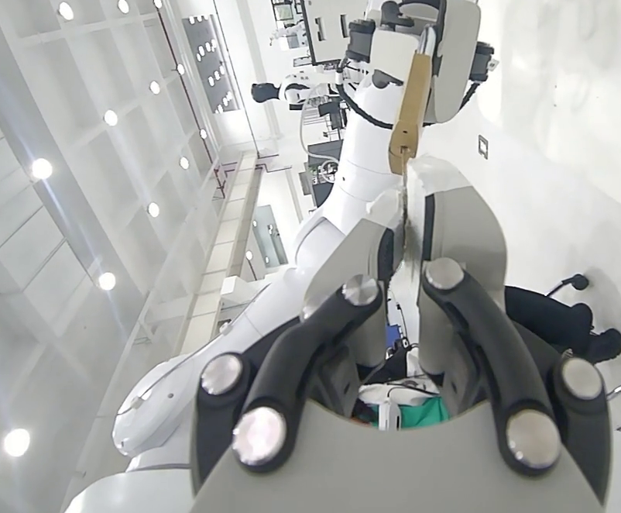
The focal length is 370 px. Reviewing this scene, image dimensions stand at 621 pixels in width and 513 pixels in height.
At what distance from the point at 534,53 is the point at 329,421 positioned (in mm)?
425

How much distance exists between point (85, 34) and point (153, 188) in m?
2.00

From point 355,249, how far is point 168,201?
19.527ft

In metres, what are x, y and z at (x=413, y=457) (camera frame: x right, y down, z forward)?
(0.016, 0.031, 0.061)

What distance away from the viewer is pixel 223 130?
632.0 cm

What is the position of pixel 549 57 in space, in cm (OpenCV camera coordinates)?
(24.1, -19.8, 30.8)

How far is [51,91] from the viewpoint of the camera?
3.94 metres

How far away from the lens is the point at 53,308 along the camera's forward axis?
391.7 centimetres

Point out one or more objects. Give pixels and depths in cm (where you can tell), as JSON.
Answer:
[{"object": "lock", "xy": [409, 102]}, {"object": "key", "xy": [401, 217], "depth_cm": 11.0}]

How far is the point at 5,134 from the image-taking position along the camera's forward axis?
3587mm

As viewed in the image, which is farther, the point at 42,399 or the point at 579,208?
the point at 42,399

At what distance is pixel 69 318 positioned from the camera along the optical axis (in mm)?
4067

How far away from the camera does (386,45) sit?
207 millimetres

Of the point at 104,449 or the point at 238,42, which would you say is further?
the point at 238,42

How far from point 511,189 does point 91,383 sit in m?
4.27

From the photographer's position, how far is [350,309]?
0.09m

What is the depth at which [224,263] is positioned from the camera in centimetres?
585.2

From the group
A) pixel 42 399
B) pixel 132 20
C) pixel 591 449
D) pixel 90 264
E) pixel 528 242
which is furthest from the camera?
pixel 132 20
